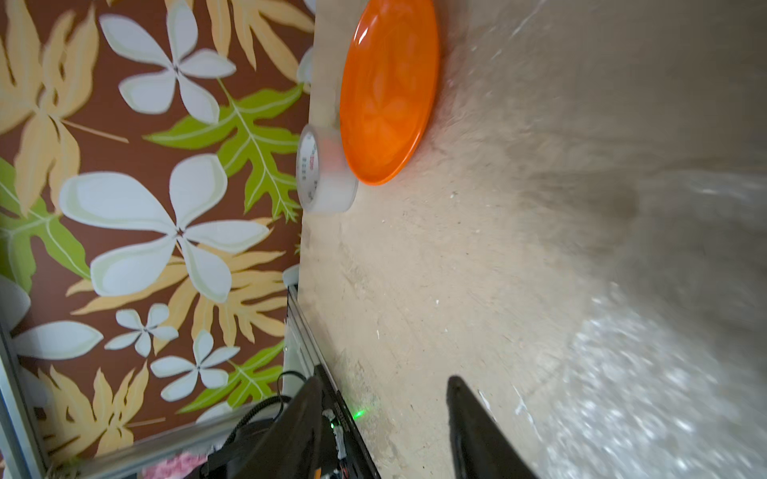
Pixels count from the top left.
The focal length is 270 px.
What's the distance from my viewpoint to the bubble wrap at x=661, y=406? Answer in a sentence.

From the viewpoint of this photo, the bubble wrap is 10.7 cm away.

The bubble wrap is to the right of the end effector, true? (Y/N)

Y

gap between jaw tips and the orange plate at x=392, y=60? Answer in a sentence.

Measured at the fingertips, my distance to the orange plate is 22.9 cm.

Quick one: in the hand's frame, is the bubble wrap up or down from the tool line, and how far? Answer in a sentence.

From the hand camera's perspective, the bubble wrap is offset from the gripper centerline by 1.5 cm down.

